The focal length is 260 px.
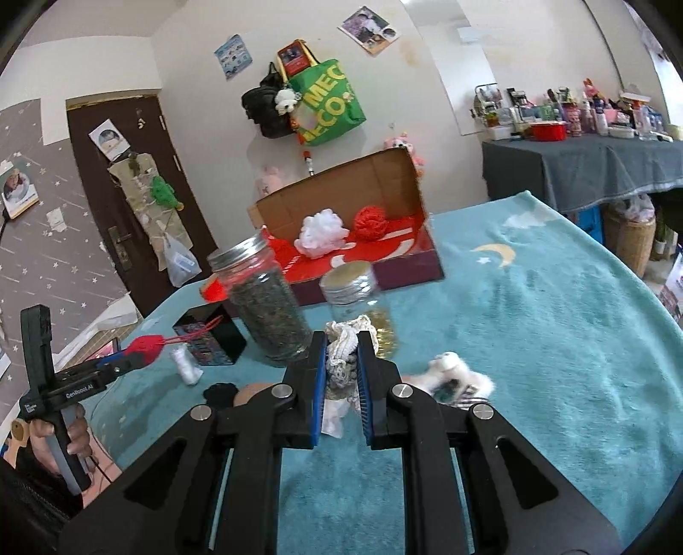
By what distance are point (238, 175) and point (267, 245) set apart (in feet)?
5.067

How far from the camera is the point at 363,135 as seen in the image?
1.238 metres

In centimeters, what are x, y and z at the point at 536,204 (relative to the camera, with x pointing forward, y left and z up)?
(33.1, -32.1, 11.1)

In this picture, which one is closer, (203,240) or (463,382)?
(463,382)

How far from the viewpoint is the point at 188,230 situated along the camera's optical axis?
158.6 cm

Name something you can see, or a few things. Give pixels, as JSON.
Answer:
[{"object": "cream rope toy", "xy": [348, 342]}]

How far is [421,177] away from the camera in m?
1.259

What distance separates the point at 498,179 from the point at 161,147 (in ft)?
6.804

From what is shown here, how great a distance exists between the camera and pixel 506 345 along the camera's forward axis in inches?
6.49

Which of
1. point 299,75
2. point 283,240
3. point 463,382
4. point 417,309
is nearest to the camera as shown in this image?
point 463,382

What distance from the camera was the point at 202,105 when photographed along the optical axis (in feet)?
4.331

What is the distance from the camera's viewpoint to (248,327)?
0.770 feet

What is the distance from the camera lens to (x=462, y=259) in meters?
0.300

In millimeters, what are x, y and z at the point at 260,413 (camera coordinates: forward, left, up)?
(63, 22, -39)

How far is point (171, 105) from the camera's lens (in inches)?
53.24

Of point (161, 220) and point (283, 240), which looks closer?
point (283, 240)

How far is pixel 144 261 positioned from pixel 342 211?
1336 millimetres

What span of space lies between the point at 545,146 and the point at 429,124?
0.665 metres
